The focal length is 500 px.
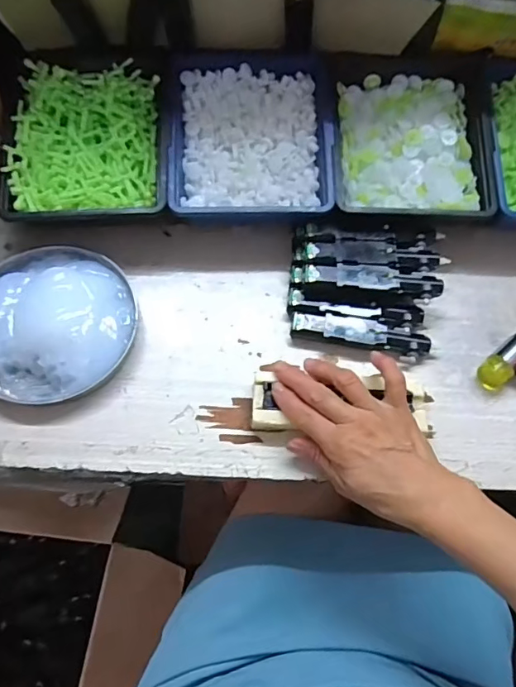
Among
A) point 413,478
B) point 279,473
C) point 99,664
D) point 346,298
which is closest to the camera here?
point 413,478

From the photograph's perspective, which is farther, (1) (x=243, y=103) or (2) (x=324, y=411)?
(1) (x=243, y=103)

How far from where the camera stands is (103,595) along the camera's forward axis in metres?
0.69

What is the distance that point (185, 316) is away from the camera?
44.7 centimetres

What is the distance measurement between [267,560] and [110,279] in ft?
0.96

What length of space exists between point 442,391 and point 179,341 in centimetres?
23.4

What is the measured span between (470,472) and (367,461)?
11.3 cm

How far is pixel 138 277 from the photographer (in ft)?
1.52

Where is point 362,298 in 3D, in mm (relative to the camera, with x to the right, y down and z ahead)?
(91, -40, 434)

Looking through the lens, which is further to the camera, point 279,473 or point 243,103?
point 243,103

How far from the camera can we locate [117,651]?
676mm

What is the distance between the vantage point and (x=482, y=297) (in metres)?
0.47

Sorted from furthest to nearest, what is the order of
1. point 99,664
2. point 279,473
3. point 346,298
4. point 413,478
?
point 99,664 → point 346,298 → point 279,473 → point 413,478

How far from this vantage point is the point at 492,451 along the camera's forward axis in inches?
16.20

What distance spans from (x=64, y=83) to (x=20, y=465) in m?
0.34

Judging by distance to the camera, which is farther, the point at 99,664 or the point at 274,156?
the point at 99,664

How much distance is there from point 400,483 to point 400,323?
0.16 meters

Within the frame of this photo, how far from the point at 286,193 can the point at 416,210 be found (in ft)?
0.39

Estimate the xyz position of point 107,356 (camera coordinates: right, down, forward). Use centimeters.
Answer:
(-12.4, 1.1, 41.0)

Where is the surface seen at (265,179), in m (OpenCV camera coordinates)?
(0.007, -0.150, 0.456)

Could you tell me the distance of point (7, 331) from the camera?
0.41m

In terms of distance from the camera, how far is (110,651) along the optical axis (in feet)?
2.21

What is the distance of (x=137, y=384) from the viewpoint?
1.376ft
